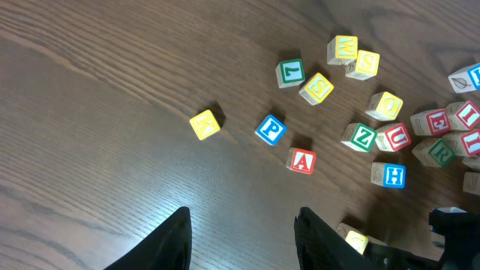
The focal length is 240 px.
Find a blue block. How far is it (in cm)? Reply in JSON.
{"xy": [271, 130], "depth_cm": 31.9}
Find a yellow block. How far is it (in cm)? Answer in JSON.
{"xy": [355, 239], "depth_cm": 32.3}
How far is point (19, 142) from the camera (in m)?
0.34
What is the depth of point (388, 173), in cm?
32.4
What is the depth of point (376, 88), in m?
0.36
